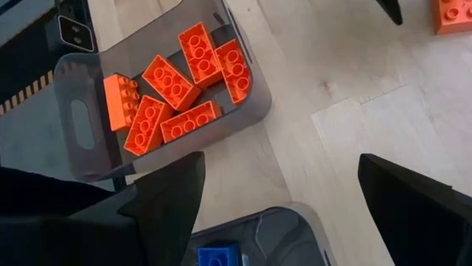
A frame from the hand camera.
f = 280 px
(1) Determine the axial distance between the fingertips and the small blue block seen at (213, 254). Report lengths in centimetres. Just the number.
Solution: 10
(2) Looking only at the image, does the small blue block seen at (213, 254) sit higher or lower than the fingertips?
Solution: lower
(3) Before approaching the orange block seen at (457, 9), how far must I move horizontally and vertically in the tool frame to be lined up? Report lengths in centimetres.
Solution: right 15, up 6
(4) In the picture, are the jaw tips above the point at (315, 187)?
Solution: yes
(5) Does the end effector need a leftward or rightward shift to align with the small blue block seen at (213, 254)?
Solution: left
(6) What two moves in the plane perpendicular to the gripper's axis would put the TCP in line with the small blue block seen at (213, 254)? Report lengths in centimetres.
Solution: left 5, down 15
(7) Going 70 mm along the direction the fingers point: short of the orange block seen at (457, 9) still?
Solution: yes
